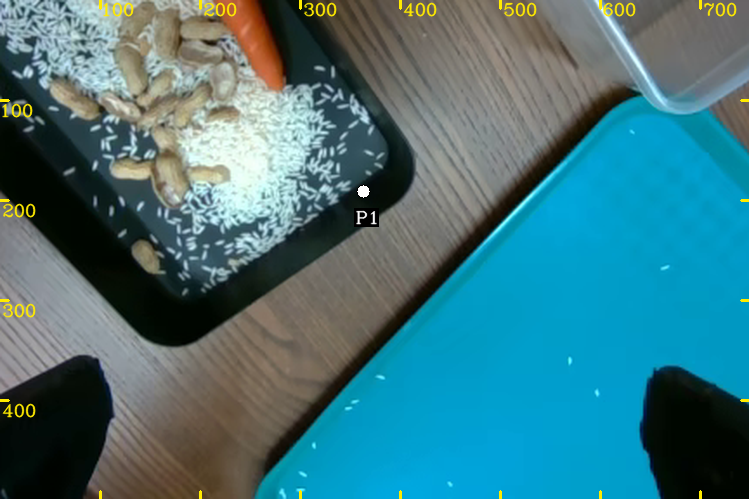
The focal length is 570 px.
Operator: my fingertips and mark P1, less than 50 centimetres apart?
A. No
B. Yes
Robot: B
